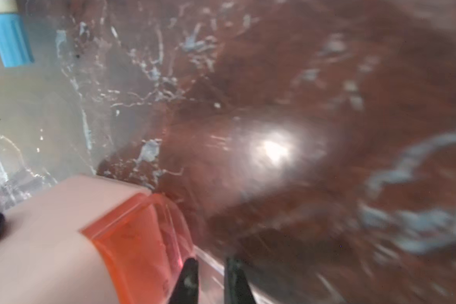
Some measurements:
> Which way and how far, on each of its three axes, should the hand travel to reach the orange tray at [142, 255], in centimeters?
2.5 centimeters to the left; 0.4 centimeters up; 0.3 centimeters forward
